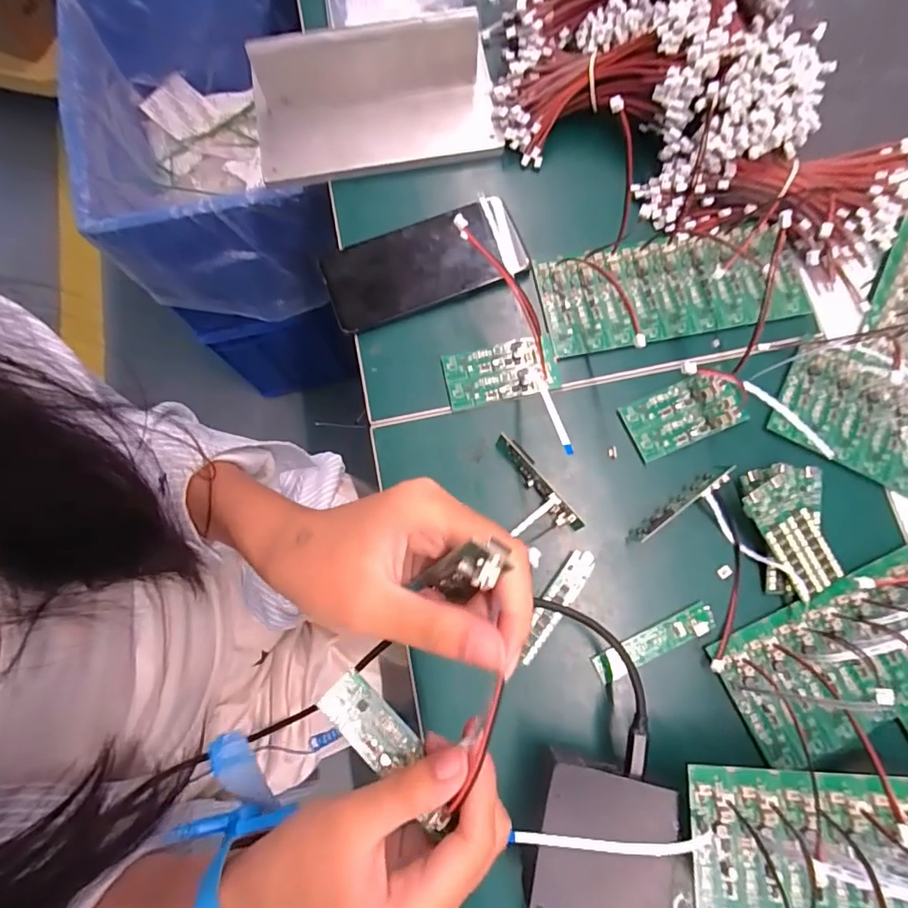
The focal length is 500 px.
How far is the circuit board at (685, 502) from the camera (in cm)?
34.3
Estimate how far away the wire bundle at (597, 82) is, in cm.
39.4
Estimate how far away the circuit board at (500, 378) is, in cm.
37.4
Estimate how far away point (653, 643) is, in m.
0.325
